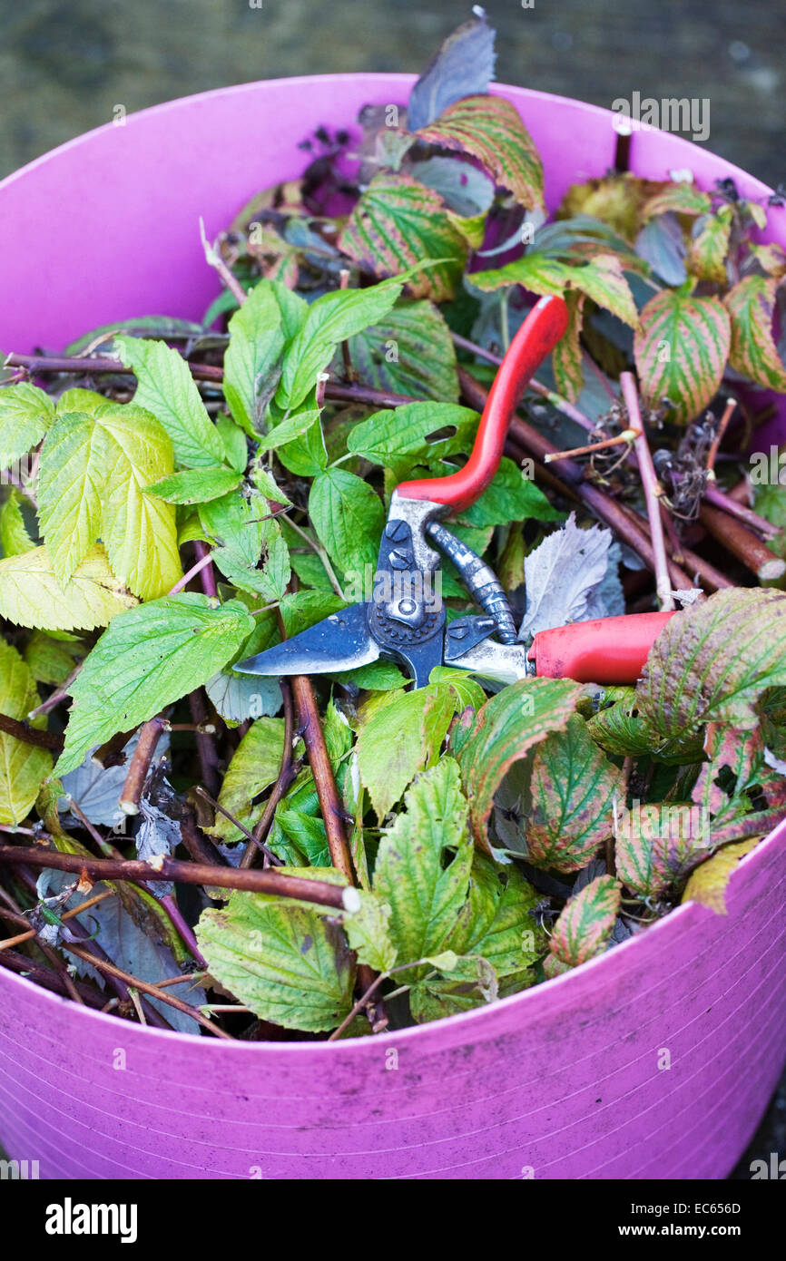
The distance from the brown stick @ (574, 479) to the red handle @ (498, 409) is 7 centimetres.
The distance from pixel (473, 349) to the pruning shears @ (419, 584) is 17 centimetres.
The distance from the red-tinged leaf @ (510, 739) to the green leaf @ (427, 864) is 6 centimetres.
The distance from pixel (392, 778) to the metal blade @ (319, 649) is 8 centimetres.
